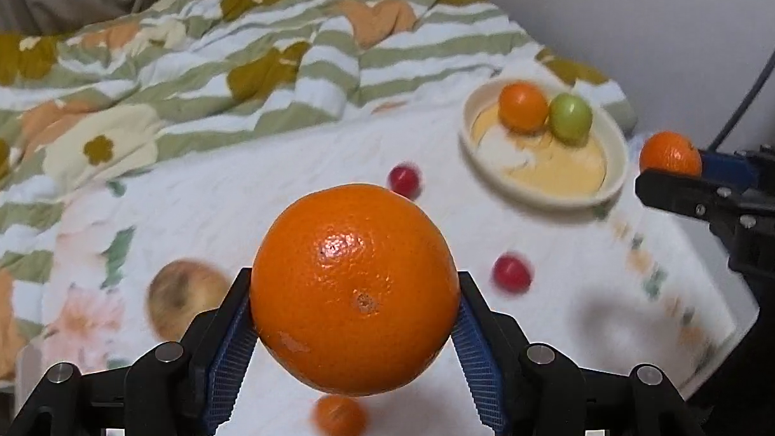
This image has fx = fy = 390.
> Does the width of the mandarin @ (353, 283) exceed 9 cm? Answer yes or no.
no
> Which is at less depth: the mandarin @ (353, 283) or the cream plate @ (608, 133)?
That would be the mandarin.
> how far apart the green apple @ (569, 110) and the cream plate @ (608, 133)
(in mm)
Around 65 mm, point to point.
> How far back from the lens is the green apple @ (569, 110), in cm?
Approximately 38.0 cm.
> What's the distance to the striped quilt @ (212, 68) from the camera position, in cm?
Roughly 80.6 cm.
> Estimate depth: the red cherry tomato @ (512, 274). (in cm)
It's about 28.6 cm away.
